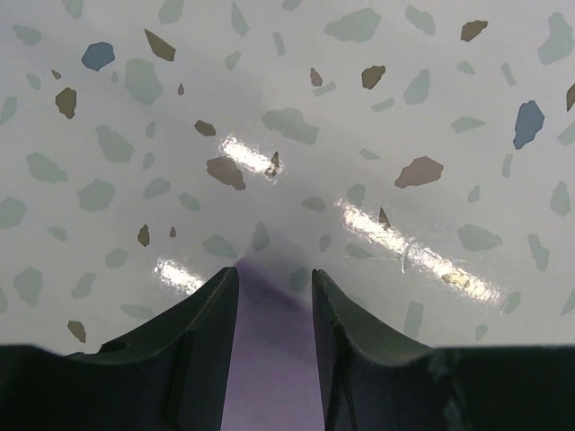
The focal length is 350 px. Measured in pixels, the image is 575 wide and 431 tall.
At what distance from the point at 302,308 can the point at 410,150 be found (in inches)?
3.54

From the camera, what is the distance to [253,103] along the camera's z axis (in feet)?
0.53

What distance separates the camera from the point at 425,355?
36 millimetres

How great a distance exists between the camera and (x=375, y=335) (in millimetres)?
80

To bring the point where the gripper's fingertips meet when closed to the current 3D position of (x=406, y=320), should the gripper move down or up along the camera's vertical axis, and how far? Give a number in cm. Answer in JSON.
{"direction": "down", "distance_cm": 2.4}

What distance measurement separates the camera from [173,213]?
16.7 cm

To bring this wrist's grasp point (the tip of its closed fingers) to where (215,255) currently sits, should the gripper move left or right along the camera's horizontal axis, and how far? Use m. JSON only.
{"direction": "left", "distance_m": 0.029}

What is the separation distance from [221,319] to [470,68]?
0.15 meters

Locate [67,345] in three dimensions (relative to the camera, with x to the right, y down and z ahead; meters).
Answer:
(-0.114, 0.064, 0.175)

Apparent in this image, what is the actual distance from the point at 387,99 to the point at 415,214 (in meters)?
0.05

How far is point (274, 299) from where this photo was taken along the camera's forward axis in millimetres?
169

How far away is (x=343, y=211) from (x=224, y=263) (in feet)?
0.20

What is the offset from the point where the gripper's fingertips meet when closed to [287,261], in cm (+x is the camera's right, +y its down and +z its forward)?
(0.6, -0.4, 1.9)

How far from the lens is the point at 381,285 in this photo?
16.7 centimetres

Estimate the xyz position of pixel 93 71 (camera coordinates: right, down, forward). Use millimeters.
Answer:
(-94, -69, 163)

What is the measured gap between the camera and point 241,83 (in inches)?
6.35

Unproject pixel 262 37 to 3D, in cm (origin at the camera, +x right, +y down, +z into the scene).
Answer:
(-1.4, -8.3, 15.9)

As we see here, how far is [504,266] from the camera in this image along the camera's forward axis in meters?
0.16

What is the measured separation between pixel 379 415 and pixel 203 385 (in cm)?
5.0

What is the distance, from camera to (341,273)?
0.547ft

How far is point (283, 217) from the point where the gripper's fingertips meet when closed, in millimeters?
30
